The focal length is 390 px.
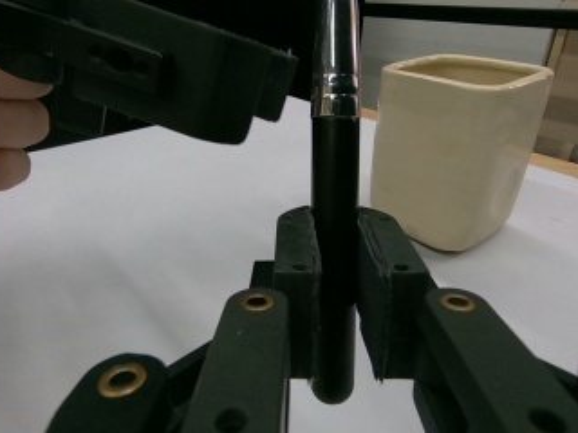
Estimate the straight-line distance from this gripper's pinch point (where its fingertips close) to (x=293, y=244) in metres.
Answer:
0.035

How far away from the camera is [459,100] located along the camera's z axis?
0.198 meters

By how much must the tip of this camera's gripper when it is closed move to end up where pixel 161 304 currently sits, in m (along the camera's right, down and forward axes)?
(-0.082, 0.040, 0.105)

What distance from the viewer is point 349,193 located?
8.3 cm

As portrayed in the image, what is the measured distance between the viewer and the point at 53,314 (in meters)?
0.210

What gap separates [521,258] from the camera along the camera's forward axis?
24.4 cm

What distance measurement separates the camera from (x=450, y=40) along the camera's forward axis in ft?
4.542

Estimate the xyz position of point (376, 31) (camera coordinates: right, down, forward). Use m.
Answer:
(0.362, -0.762, 1.601)

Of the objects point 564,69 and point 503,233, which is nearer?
point 503,233

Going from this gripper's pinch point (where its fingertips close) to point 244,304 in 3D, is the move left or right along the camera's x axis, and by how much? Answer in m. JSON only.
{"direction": "left", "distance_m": 0.019}

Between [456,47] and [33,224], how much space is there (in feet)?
4.834

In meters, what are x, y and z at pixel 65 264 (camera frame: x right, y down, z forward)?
(-0.140, 0.030, 0.249)

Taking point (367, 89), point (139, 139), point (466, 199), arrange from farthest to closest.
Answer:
point (367, 89) → point (139, 139) → point (466, 199)

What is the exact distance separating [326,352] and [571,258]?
230 mm

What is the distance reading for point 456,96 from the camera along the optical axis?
0.651 feet

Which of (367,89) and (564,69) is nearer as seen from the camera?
(564,69)

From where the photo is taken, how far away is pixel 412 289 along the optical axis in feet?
0.231

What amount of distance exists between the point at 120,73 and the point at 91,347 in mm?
158

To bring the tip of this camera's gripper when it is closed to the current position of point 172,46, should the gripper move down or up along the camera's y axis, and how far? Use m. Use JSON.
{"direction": "up", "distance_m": 0.043}

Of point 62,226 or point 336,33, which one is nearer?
point 336,33

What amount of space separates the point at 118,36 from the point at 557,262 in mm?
267

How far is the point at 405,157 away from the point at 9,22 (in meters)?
0.204

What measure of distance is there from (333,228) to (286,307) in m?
0.025

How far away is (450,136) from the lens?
208 millimetres

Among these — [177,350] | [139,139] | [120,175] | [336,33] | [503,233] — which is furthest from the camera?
[139,139]

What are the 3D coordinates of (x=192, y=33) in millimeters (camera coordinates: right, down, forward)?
(-19, -36, 77)

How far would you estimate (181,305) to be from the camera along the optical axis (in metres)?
0.215
